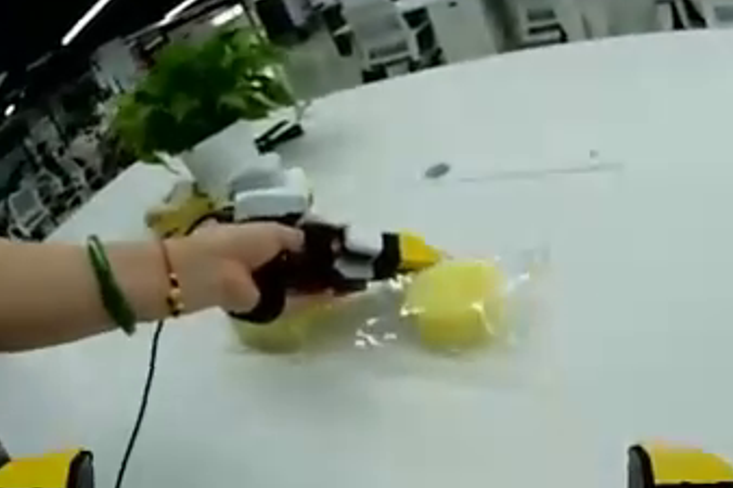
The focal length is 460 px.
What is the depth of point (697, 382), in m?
0.234
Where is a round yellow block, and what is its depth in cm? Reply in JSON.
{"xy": [454, 300], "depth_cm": 34.9}
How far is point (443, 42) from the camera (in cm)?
297.8
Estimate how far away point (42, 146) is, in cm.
470.0
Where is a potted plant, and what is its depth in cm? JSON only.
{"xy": [189, 109], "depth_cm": 69.7}
